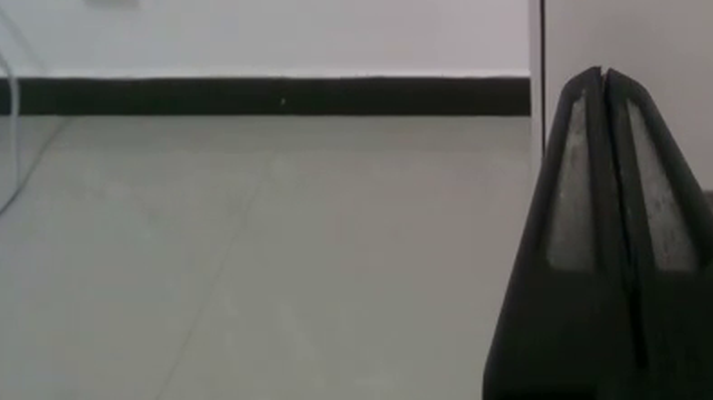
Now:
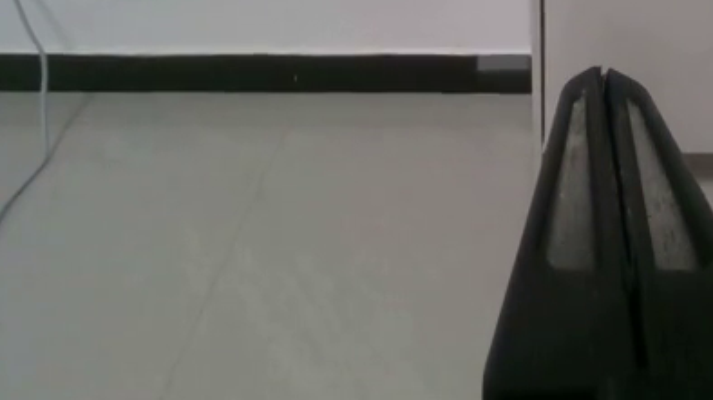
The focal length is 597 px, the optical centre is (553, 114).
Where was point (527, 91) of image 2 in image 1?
[527, 113]
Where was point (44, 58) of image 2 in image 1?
[14, 82]
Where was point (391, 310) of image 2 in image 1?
[382, 359]
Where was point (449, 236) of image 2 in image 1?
[444, 275]
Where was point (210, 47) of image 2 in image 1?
[192, 70]
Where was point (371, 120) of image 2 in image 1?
[363, 146]
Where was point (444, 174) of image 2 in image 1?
[439, 206]
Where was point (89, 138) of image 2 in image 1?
[64, 166]
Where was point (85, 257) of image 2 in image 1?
[55, 300]
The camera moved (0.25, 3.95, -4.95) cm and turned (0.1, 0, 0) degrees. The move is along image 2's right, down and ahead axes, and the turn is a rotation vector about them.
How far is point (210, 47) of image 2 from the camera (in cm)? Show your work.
Same point in image 1: (192, 70)
Lens distortion: small
With the camera's turn undone = (192, 70) rotated by (-0.1, 0, 0) degrees = (192, 71)
Parallax in y = 71 − 47 = 24 px
Pixels from centre = 71 − 114 = -43 px
Depth = (focal length × move down − pixels from centre × move ahead) / parallax = (597 × 3.95 − (-43) × (-4.95)) / 24 = (2358.15 − 212.85) / 24 = 2145.3 / 24 = 89.4 cm
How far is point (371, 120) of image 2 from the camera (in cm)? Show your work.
Same point in image 1: (363, 146)
Lens distortion: small
With the camera's turn undone = (363, 146) rotated by (-0.1, 0, 0) degrees = (363, 147)
Parallax in y = 147 − 120 = 27 px
Pixels from centre = 147 − 114 = 33 px
Depth = (focal length × move down − pixels from centre × move ahead) / parallax = (597 × 3.95 − 33 × (-4.95)) / 27 = (2358.15 − (-163.35)) / 27 = 2521.5 / 27 = 93.4 cm
